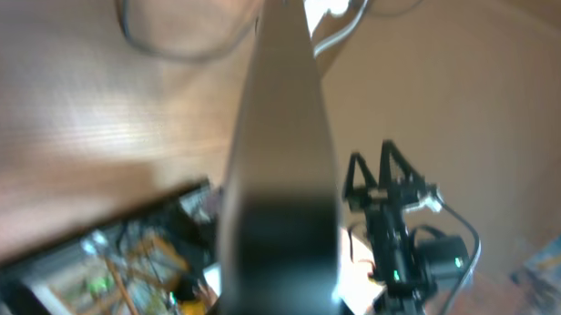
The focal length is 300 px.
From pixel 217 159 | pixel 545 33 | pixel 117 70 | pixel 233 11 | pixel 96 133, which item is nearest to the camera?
pixel 117 70

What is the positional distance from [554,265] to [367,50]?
243.2cm

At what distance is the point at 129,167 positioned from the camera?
408mm

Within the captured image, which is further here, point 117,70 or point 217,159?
point 217,159

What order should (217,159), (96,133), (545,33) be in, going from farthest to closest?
(545,33), (217,159), (96,133)

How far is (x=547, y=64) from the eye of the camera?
72.1 centimetres

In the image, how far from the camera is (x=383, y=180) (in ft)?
1.353

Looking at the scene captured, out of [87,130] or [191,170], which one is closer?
[87,130]

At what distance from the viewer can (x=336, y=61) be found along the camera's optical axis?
899 millimetres

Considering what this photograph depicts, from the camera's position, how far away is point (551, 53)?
0.715 meters

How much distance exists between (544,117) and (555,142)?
2.73 inches

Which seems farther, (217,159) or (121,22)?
(217,159)

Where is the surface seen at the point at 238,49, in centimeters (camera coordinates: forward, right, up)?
(43.5, -6.2, 15.9)

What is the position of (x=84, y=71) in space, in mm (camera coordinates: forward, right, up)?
(260, -175, 77)

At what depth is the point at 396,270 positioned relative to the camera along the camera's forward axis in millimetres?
422

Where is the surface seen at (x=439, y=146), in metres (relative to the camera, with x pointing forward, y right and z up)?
(0.841, 0.455, 0.032)

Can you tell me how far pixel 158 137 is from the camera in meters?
0.415

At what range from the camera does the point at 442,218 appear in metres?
0.876

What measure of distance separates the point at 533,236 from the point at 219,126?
889mm

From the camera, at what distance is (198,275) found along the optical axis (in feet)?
1.666

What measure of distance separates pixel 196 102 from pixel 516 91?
806 mm

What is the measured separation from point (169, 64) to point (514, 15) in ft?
2.757

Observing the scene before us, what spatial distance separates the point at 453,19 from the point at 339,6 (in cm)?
46.1
